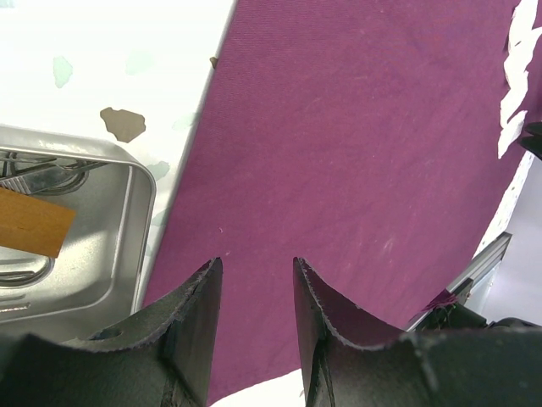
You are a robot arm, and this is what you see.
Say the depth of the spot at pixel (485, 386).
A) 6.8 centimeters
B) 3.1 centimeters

B

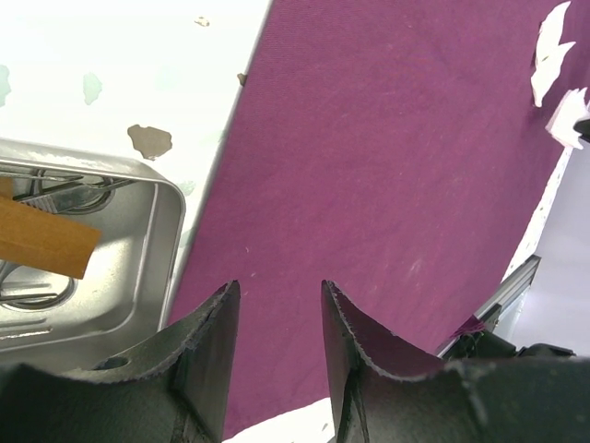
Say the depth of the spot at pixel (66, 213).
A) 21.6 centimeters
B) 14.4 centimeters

B

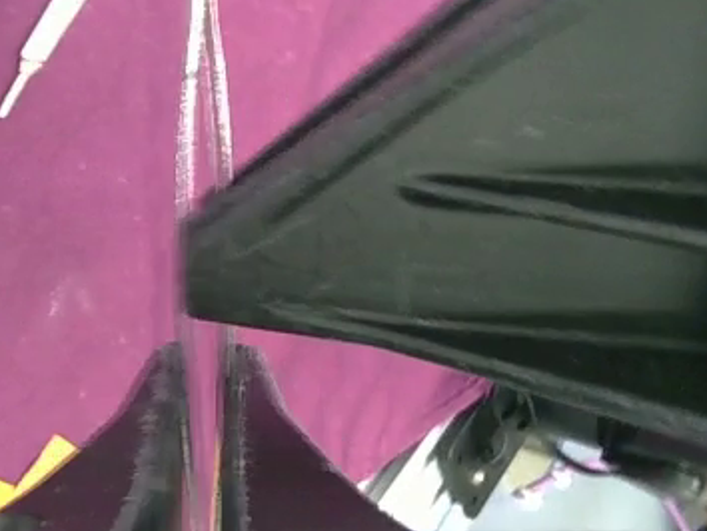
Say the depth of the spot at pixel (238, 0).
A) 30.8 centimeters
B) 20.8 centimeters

A

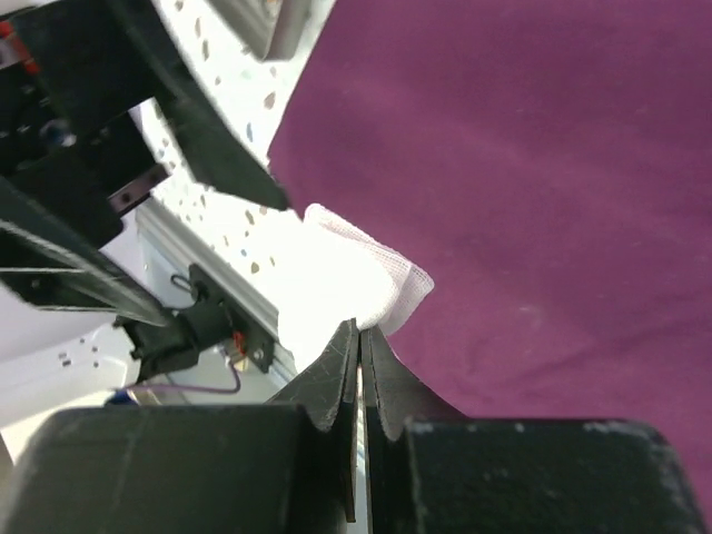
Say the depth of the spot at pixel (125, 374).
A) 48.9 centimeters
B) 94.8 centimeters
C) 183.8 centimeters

A

